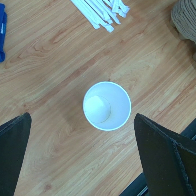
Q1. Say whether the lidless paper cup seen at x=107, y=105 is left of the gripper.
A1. nope

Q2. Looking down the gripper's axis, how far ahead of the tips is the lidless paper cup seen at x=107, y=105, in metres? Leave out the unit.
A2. 0.171

